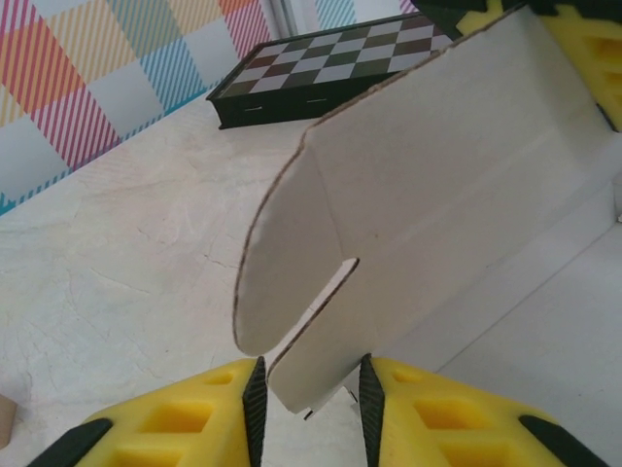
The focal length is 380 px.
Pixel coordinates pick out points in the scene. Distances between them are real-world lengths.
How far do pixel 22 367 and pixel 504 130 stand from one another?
33.4cm

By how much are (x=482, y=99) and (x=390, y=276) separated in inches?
1.48

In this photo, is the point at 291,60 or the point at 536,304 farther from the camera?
the point at 291,60

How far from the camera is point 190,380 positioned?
0.250 feet

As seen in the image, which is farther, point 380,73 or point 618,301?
point 380,73

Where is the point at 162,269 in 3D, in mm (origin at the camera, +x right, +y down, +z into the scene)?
(-117, 28, 311)

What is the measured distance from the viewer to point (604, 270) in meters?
0.209

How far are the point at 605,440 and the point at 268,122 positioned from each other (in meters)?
0.407

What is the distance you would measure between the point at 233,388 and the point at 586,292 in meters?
0.209

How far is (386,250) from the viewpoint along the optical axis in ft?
0.239

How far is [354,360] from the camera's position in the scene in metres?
0.099

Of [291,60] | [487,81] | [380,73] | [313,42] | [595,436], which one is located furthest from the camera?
[313,42]

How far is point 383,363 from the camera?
83 mm

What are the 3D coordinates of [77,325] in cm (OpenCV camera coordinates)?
(-17.5, 6.9, 28.9)

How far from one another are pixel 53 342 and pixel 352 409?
229mm

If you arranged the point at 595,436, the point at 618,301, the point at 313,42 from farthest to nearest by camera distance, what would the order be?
the point at 313,42, the point at 618,301, the point at 595,436

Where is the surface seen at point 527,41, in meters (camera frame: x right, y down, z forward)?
(0.035, -0.030, 0.060)

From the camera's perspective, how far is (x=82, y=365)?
0.259 m

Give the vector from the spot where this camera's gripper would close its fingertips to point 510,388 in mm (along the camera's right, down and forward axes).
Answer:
(95, 37, 86)

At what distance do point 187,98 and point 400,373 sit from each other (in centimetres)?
67.4

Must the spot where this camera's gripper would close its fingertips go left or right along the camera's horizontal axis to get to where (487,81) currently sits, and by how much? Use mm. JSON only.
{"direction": "right", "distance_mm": 28}

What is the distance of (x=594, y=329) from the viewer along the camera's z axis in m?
0.188

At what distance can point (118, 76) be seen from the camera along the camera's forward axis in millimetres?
569

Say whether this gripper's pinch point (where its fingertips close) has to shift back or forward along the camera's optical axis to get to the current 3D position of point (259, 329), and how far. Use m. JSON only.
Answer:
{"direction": "back", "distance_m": 0.033}

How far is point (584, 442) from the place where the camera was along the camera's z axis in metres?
0.157

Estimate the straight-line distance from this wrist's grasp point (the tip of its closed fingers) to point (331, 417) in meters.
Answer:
0.113
